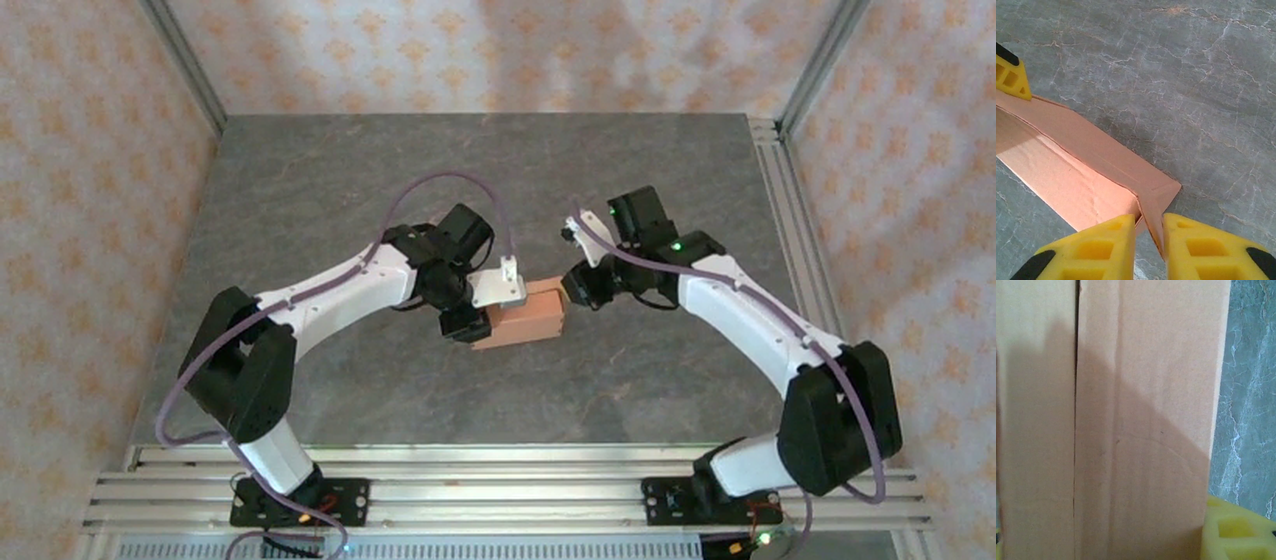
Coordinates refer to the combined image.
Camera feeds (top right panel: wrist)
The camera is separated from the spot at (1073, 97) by 267 millimetres.
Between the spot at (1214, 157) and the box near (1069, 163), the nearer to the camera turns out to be the box near (1069, 163).
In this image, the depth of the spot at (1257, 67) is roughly 214 millimetres.
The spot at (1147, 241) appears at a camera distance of 217 millimetres.
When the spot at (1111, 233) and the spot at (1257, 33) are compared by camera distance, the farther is the spot at (1257, 33).
